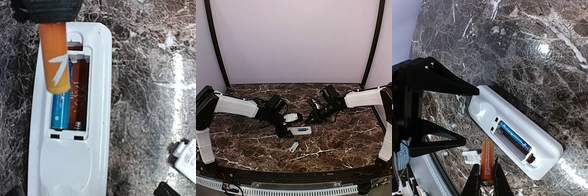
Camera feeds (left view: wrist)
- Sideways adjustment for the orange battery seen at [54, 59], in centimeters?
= 1.4 to the left
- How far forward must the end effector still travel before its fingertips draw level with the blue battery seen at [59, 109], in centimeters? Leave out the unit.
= 3.6
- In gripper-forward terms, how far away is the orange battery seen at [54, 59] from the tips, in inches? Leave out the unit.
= 0.2
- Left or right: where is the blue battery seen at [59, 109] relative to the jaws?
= left
